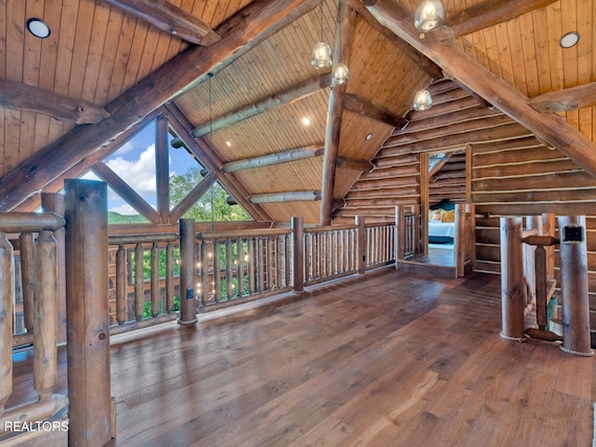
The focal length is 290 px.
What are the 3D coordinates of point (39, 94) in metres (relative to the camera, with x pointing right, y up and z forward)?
(-3.39, 1.69, 3.99)

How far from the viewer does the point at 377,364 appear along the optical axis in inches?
82.1

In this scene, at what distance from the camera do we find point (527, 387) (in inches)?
69.7

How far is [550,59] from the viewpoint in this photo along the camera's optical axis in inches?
143

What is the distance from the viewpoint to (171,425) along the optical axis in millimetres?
1526

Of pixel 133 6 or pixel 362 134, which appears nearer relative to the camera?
pixel 133 6

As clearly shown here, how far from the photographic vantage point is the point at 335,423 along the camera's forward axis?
4.99ft

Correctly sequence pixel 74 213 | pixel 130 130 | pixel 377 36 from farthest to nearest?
1. pixel 130 130
2. pixel 377 36
3. pixel 74 213

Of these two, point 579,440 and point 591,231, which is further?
point 591,231

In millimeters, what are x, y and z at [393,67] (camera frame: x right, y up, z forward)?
(1875, 3052, 5656)

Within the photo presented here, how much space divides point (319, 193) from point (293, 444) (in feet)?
22.0

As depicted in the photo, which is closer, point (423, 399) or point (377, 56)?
point (423, 399)

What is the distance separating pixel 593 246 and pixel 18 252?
7.32 meters

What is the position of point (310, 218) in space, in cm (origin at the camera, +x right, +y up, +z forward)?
(41, 16, 918)

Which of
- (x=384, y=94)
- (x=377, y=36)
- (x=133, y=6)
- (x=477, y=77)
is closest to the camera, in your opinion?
(x=133, y=6)

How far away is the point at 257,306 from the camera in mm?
3488

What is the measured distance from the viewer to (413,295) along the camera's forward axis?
381cm

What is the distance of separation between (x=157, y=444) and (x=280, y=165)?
7.06 meters

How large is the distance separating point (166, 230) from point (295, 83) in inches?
199

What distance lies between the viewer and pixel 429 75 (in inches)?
243

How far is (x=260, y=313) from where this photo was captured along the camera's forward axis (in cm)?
324

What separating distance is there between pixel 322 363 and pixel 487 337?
5.04 ft

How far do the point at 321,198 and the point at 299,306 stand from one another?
15.2 ft
